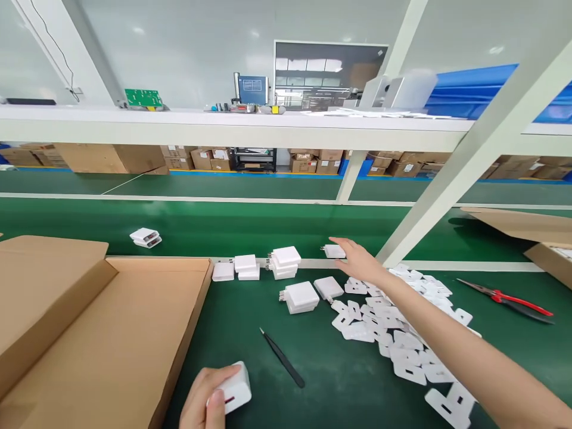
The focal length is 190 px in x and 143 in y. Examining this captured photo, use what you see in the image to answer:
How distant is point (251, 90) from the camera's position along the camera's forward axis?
96.38 inches

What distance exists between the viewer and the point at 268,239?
1.222 meters

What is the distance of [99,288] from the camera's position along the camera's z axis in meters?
0.418

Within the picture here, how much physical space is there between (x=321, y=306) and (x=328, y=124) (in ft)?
1.537

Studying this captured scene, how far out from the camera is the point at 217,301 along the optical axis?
42.9 centimetres

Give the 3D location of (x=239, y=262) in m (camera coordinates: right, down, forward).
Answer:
(-0.119, 0.162, 0.473)

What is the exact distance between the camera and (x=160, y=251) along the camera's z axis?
1330 millimetres

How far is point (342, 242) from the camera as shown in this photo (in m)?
0.456

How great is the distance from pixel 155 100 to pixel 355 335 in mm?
656

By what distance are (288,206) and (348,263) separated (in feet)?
2.181

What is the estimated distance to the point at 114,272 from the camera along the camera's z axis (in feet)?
1.500

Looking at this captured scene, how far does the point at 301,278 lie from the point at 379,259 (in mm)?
229

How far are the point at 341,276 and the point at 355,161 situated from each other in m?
0.557

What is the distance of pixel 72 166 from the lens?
108.3 centimetres

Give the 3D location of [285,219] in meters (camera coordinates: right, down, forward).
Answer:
(-0.001, 0.042, 1.099)

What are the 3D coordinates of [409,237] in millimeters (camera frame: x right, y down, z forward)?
(278, 70, 442)

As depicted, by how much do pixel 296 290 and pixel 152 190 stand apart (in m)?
1.451

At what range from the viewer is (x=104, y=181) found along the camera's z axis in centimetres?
113.4
